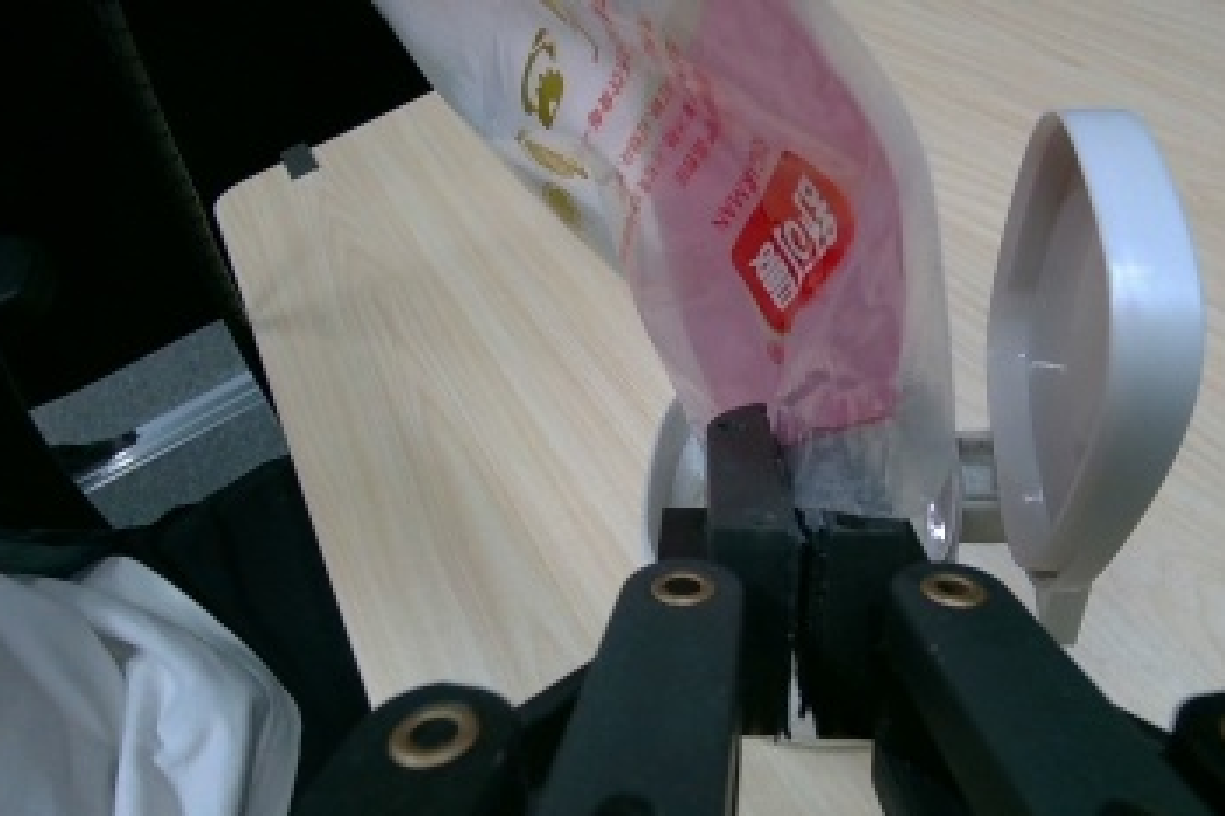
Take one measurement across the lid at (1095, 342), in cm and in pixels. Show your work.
True span ≈ 7.7 cm
Opposite edges: (1095, 110), (1095, 576)
Span in pixels = 576 - 110 = 466 px
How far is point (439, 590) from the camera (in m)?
0.304
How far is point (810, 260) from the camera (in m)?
0.110
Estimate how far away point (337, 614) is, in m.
0.413
